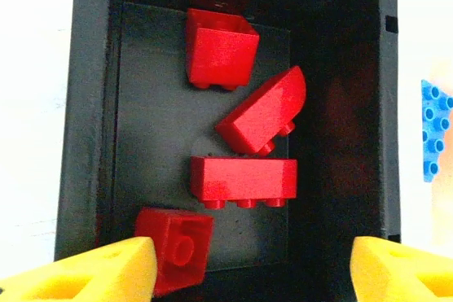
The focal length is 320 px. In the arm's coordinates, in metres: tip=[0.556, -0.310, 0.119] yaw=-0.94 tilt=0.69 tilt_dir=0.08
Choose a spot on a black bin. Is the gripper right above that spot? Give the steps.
Black bin: at (389, 99)
Where the gripper would land: (204, 225)
Error right in the picture ≈ 0.062 m
Error up in the picture ≈ 0.051 m
Picture right, in the arm's axes = (cos(yaw), sin(yaw)) = (cos(-0.94), sin(-0.94)) = (0.590, -0.808)
Picture up, in the arm's axes = (-sin(yaw), cos(yaw)) = (0.808, 0.590)
Move = error right * picture right + error up * picture up = 0.062 * (0.590, -0.808) + 0.051 * (0.808, 0.590) = (0.078, -0.020) m
Target = tip + move = (0.556, -0.310) + (0.078, -0.020) = (0.634, -0.330) m
Distance to move = sqrt(0.078^2 + (-0.020)^2) = 0.081 m
Lined up (within 0.02 m)? 0.081 >= 0.02, so no
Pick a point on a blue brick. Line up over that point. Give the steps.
Blue brick: at (435, 130)
Where the gripper would land: (204, 225)
Error right in the picture ≈ 0.158 m
Error up in the picture ≈ 0.048 m
Picture right, in the arm's axes = (cos(yaw), sin(yaw)) = (cos(-0.94), sin(-0.94)) = (0.590, -0.808)
Picture up, in the arm's axes = (-sin(yaw), cos(yaw)) = (0.808, 0.590)
Move = error right * picture right + error up * picture up = 0.158 * (0.590, -0.808) + 0.048 * (0.808, 0.590) = (0.132, -0.099) m
Target = tip + move = (0.556, -0.310) + (0.132, -0.099) = (0.688, -0.409) m
Distance to move = sqrt(0.132^2 + (-0.099)^2) = 0.165 m
Lined up already (within 0.02 m)? 0.165 >= 0.02, so no
